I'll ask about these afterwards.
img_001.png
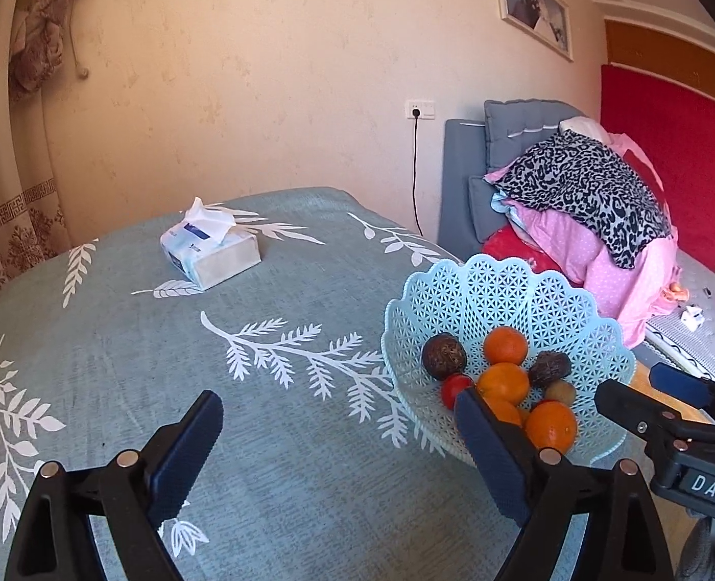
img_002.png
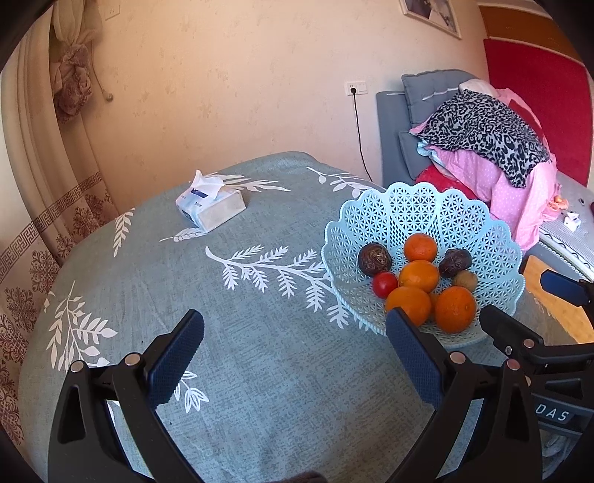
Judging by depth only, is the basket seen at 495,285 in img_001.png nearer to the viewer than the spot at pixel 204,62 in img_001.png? Yes.
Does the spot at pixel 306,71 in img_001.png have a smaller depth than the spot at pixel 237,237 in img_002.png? No.
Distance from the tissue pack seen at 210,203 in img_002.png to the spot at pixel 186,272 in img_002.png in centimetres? Approx. 12.5 cm.
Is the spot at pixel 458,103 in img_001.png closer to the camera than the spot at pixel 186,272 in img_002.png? No.
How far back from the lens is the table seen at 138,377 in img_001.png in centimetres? Approx. 23.1 cm.
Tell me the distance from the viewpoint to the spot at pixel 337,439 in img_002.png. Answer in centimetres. Approx. 12.1 cm.
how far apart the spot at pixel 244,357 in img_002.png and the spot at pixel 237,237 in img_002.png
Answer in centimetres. Approx. 19.8 cm.
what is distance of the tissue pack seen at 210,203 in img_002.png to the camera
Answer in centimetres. Approx. 36.2 cm.
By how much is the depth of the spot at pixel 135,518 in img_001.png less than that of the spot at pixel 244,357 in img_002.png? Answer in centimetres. 15.6 cm.
